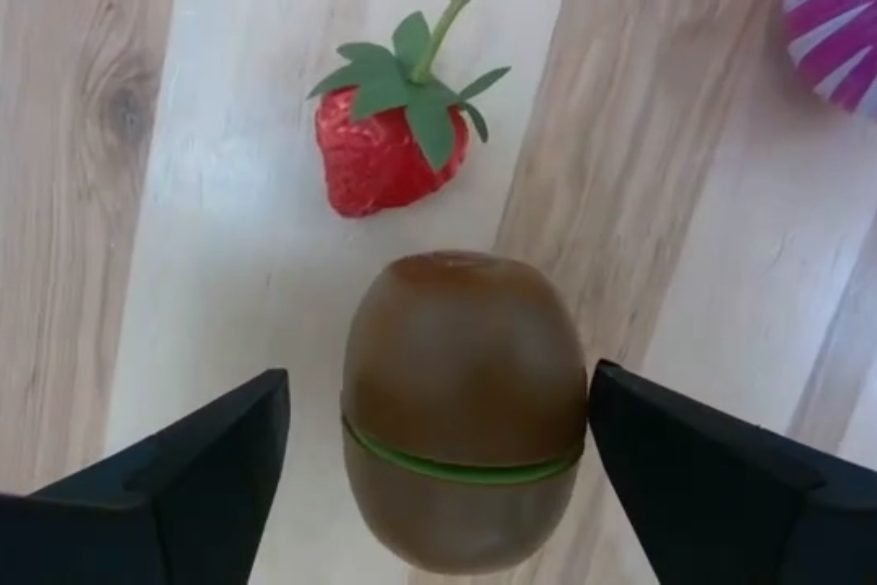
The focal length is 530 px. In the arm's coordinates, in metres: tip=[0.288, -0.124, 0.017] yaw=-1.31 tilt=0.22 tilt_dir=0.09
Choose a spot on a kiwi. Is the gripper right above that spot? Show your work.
Kiwi: at (462, 408)
Going straight down, the gripper lands at: (435, 390)
Gap right in the image ~ 0.002 m
Gap up in the image ~ 0.001 m
Image right, in the arm's axes = (cos(yaw), sin(yaw)) = (cos(-1.31), sin(-1.31)) = (0.258, -0.966)
Image up, in the arm's axes = (-sin(yaw), cos(yaw)) = (0.966, 0.258)
Move = gap right * image right + gap up * image up = 0.002 * (0.258, -0.966) + 0.001 * (0.966, 0.258) = (0.001, -0.002) m
Target = tip + move = (0.288, -0.124) + (0.001, -0.002) = (0.289, -0.126) m
Distance to move = sqrt(0.001**2 + (-0.002)**2) = 0.002 m
Lined up (within 0.02 m)? 0.002 < 0.02, so yes
